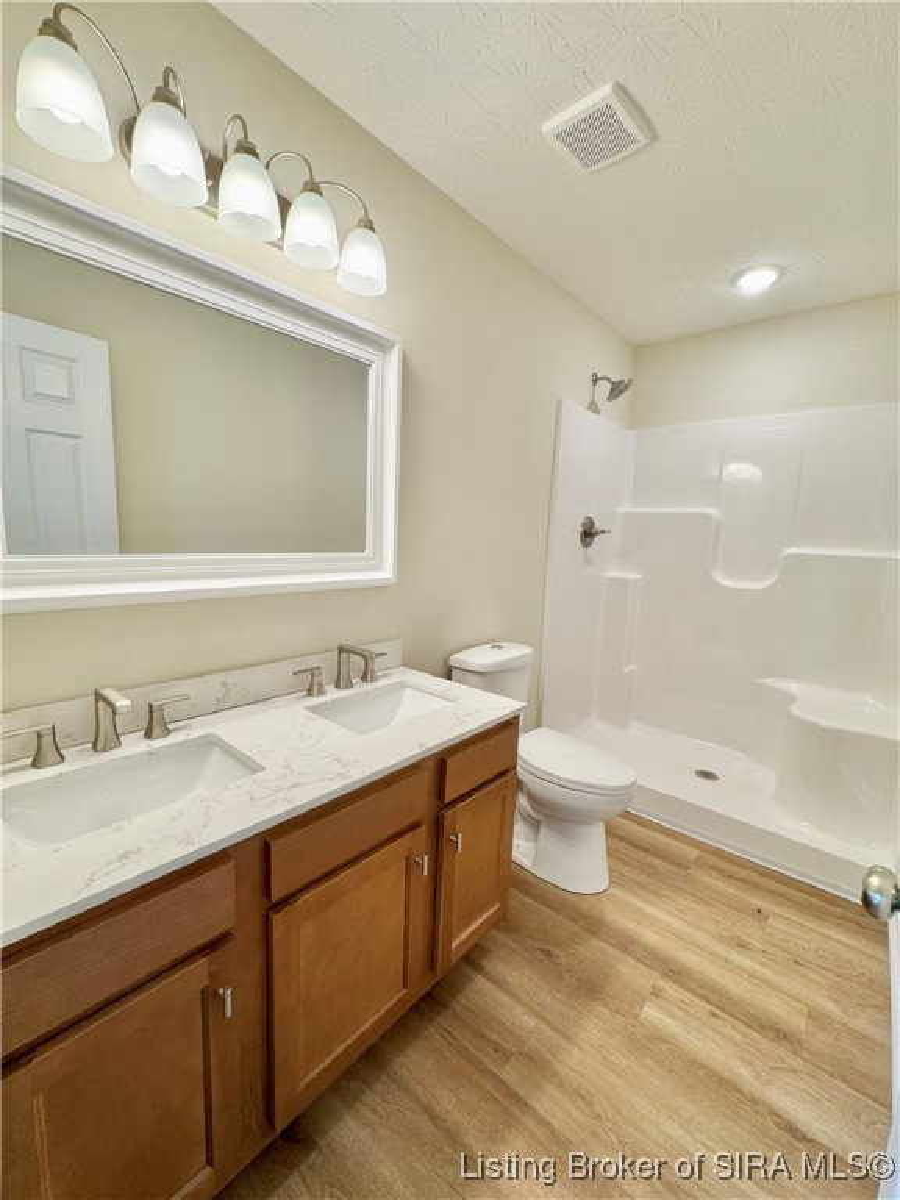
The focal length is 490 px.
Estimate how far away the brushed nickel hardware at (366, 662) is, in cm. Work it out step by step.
Edges: (337, 654), (386, 654)
True span ≈ 15.1 cm
Span in the image = 386 - 337 = 49 px
Depth = focal length · true span / span in the image = 490 · 15.1 / 49 = 151.0 cm
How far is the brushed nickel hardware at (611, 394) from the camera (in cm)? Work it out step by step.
Edges: (590, 382), (633, 382)
True span ≈ 22.2 cm
Span in the image = 633 - 590 = 43 px
Depth = focal length · true span / span in the image = 490 · 22.2 / 43 = 253.0 cm
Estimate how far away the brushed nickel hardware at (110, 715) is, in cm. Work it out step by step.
Edges: (110, 687), (108, 752)
True span ≈ 13.6 cm
Span in the image = √((110 - 108)² + (752 - 687)²) = 65 px
Depth = focal length · true span / span in the image = 490 · 13.6 / 65 = 102.5 cm
